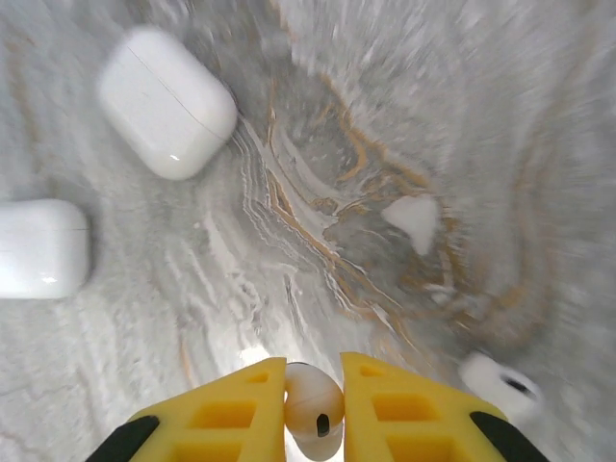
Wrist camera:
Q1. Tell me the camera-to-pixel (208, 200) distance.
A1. ~159 mm

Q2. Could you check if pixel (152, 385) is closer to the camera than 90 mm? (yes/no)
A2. no

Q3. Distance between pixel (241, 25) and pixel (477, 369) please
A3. ~161 mm

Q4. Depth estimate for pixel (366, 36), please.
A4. ~142 mm

